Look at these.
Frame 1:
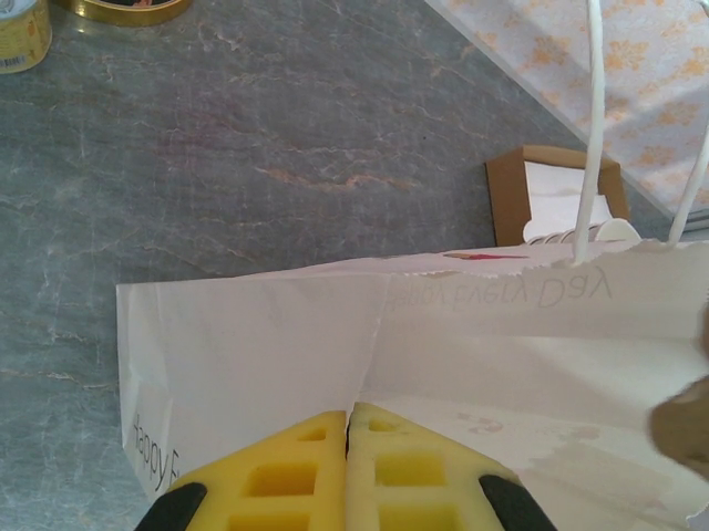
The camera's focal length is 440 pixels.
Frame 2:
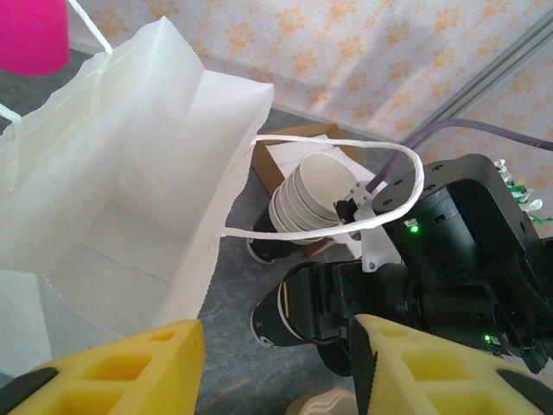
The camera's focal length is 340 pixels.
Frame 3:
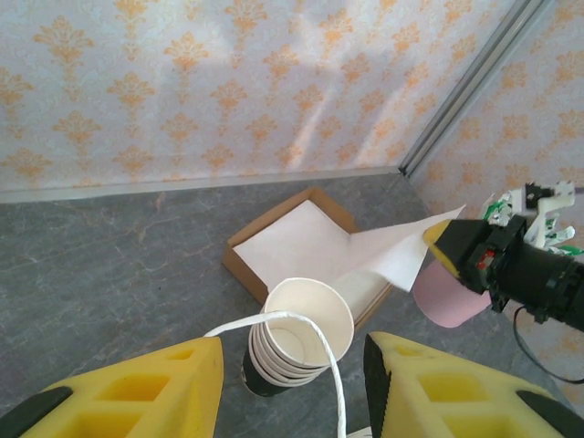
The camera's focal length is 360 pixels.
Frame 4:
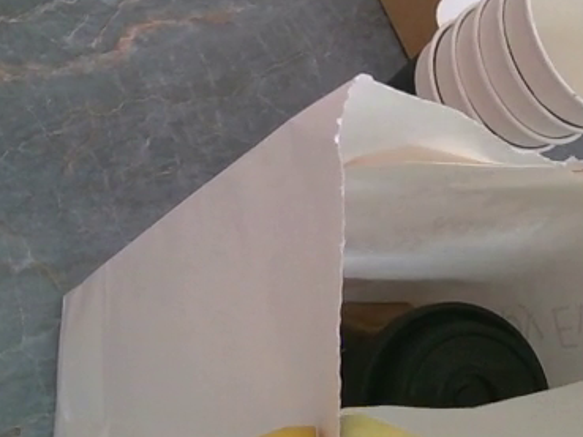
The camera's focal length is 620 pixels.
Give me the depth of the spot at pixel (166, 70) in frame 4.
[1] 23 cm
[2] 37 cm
[2] 37 cm

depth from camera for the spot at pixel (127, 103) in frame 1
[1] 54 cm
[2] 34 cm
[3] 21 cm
[2] 34 cm

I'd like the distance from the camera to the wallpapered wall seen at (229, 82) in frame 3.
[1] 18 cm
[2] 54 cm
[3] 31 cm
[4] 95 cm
[2] 54 cm

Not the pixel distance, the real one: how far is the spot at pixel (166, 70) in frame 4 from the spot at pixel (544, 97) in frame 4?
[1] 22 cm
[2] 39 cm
[1] 22 cm

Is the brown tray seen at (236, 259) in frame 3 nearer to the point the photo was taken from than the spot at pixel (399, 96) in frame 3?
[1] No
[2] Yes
[2] Yes

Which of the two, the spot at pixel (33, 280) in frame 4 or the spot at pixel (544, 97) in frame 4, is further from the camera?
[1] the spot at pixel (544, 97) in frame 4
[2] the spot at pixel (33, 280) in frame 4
[2] the spot at pixel (33, 280) in frame 4

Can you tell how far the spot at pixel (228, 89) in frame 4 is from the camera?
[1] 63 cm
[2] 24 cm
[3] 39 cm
[3] 39 cm

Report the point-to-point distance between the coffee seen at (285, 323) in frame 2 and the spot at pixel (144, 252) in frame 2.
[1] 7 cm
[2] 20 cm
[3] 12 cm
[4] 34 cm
[2] 20 cm

